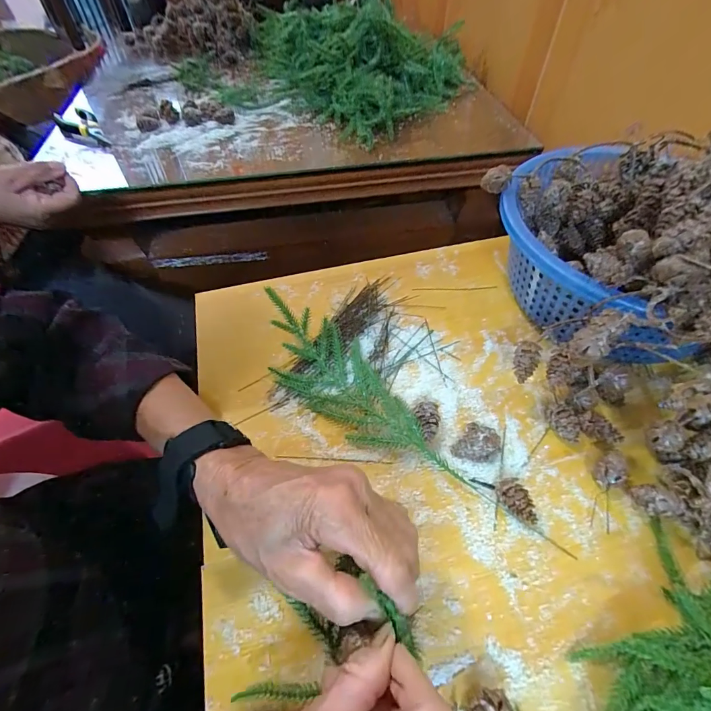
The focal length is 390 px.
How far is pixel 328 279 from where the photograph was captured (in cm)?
47.0

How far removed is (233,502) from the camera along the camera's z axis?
20.9cm

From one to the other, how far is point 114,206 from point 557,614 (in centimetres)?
71.0

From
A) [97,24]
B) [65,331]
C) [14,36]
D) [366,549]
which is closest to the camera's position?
[366,549]

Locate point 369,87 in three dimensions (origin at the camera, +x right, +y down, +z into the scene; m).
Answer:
(0.023, -0.426, 0.616)

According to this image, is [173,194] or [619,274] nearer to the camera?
[619,274]

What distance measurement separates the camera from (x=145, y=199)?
572 millimetres

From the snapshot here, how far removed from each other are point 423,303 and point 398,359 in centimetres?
9.0

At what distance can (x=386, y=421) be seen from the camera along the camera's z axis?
1.109 feet

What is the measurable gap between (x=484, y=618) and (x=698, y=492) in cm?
17.0

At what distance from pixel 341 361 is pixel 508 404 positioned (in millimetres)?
166

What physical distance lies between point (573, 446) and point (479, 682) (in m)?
0.20

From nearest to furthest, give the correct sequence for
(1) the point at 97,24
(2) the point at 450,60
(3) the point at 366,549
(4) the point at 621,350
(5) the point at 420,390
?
(3) the point at 366,549, (4) the point at 621,350, (5) the point at 420,390, (2) the point at 450,60, (1) the point at 97,24

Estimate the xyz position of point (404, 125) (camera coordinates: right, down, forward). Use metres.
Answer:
(0.083, -0.393, 0.662)

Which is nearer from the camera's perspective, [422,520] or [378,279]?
[422,520]

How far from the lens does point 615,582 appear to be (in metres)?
0.28

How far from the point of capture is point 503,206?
38.3 centimetres

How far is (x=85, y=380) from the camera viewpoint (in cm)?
26.4

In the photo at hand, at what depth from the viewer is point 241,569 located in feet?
0.93

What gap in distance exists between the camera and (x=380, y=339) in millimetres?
408

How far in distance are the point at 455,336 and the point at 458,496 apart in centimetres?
17.2

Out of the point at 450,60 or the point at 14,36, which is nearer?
the point at 450,60

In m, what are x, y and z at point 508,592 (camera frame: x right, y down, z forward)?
(0.109, 0.168, 0.275)
